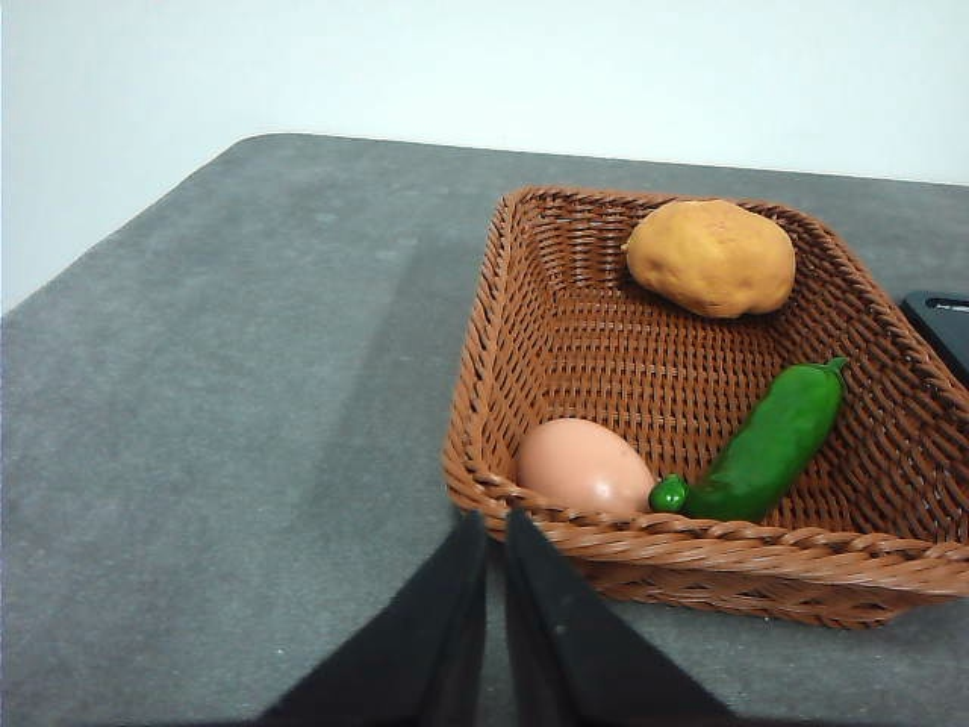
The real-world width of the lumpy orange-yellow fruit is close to 65 mm.
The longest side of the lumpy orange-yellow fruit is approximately 92 mm.
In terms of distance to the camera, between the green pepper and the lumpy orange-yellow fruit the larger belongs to the lumpy orange-yellow fruit.
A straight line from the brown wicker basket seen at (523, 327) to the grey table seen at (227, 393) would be 150 mm long.
